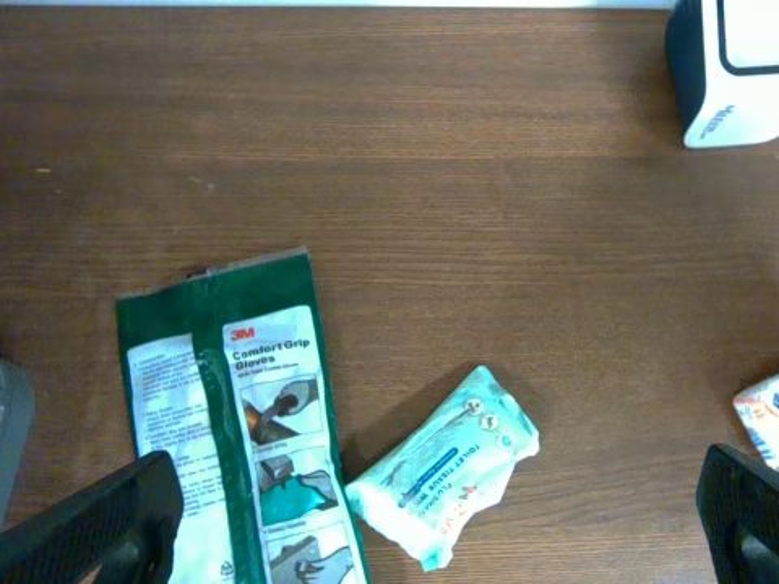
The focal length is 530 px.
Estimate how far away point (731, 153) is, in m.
0.43
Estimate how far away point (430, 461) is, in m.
0.33
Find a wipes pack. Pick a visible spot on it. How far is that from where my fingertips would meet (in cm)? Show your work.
Where the fingertips would meet: at (438, 479), depth ≈ 9.5 cm
Wipes pack: at (438, 479), depth ≈ 31.9 cm
Forward = object depth − fingertip depth = 31.9 − 9.5 = 22.4 cm
Right of the fingertips ≈ -0.2 cm
Down from the fingertips ≈ 7.9 cm
Total distance = √(forward² + right² + down²) = √(22.4² + (-0.2)² + 7.9²) = 23.8 cm
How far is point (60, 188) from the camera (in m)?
0.39
